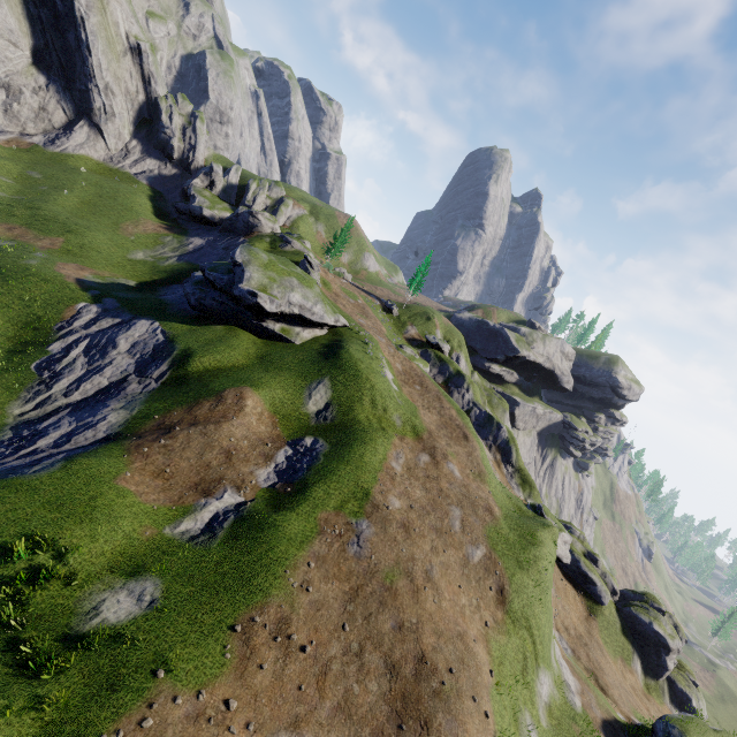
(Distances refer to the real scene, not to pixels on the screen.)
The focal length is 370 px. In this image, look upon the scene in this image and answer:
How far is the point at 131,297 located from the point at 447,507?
35.5m

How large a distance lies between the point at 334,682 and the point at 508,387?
6467cm

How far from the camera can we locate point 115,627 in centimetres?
1335

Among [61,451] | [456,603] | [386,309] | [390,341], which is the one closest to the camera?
[456,603]

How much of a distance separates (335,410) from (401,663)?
692 inches

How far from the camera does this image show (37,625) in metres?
12.8

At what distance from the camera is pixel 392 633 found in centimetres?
1636

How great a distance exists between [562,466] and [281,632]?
77941 mm

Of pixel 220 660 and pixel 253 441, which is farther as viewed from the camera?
pixel 253 441

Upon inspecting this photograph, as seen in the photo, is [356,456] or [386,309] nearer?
[356,456]

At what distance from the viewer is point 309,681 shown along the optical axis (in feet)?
45.6

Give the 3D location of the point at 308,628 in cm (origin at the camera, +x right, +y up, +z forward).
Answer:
(-253, -1086, 1541)

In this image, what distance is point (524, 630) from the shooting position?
69.9 feet

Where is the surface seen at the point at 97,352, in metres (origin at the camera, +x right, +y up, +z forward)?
(-22.31, 1.28, 30.31)

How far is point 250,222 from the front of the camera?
54406mm

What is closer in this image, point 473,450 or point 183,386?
point 183,386

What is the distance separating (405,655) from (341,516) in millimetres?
7318

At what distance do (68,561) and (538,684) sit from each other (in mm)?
24506

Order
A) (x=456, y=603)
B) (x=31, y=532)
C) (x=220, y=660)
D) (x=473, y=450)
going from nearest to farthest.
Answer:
(x=220, y=660) → (x=31, y=532) → (x=456, y=603) → (x=473, y=450)

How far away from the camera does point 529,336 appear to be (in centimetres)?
6988

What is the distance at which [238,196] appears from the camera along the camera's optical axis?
6744cm

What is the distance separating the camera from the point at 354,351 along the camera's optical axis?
35.0 meters

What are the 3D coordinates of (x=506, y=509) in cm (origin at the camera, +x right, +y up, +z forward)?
(1098, -1126, 2941)
